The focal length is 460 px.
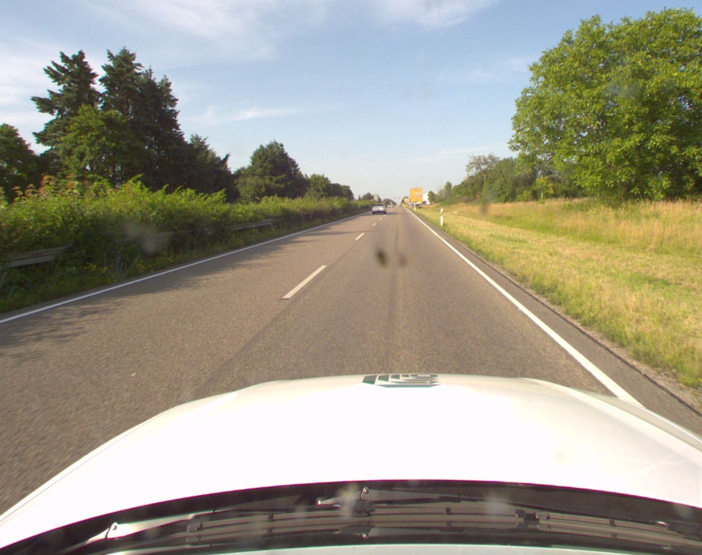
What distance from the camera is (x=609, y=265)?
10.5m

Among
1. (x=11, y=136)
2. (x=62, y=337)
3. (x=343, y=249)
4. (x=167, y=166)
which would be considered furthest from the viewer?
(x=167, y=166)

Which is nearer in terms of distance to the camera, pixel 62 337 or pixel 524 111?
pixel 62 337

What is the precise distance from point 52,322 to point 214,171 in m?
63.0

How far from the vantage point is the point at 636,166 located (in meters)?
22.5

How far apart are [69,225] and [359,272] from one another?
234 inches

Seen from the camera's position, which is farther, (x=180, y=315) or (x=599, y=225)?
(x=599, y=225)

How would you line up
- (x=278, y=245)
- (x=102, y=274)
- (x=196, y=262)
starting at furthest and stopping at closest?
(x=278, y=245) → (x=196, y=262) → (x=102, y=274)

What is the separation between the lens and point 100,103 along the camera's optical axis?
146ft

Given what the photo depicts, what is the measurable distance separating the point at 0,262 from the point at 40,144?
42.1 metres

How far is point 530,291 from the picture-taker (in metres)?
7.92

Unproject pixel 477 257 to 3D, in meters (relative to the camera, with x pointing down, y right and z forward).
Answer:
(-0.54, 3.51, 12.48)

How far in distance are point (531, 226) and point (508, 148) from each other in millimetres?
5900

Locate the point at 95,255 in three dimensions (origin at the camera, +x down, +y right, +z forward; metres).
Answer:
(-0.52, -5.35, 10.35)

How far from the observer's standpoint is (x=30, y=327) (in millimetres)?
6680

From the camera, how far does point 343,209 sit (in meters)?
53.7

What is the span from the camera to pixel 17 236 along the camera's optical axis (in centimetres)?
831

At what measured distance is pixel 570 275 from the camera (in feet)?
28.0

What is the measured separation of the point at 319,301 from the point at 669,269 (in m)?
7.54

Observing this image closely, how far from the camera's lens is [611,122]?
20480 mm

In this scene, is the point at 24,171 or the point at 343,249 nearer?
the point at 343,249

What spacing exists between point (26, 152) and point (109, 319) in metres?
35.5

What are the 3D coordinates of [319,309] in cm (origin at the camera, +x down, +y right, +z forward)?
(43, -42, 695)
